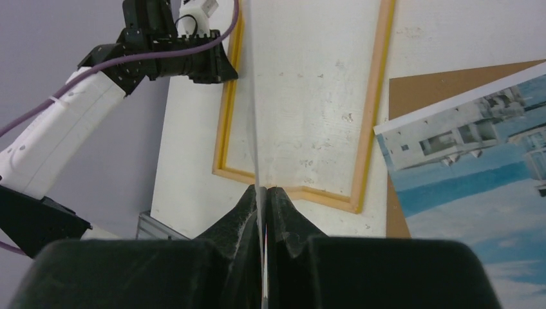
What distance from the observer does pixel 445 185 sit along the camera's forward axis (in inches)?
15.54

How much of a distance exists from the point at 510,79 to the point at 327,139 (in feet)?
0.86

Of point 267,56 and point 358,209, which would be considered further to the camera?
point 267,56

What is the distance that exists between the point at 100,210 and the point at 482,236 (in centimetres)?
81.0

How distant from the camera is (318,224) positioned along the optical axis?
506mm

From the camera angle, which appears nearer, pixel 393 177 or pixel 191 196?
pixel 393 177

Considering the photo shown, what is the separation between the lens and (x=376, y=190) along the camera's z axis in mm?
450

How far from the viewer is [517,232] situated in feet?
1.15

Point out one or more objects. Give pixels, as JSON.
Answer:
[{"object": "clear pane", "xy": [257, 142]}]

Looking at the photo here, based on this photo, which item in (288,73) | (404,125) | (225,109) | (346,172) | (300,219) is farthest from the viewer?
(225,109)

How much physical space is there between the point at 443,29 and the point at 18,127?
0.78 m

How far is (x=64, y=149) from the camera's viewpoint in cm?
36.1

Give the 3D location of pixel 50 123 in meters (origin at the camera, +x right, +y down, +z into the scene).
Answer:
(-0.276, -0.038, 0.346)

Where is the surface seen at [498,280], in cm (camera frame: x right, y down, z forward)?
(29.6, 16.4, 35.9)

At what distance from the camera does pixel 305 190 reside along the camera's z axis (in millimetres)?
523

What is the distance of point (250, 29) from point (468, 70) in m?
0.42

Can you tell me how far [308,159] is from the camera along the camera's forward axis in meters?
0.52

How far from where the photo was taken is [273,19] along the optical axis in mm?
574
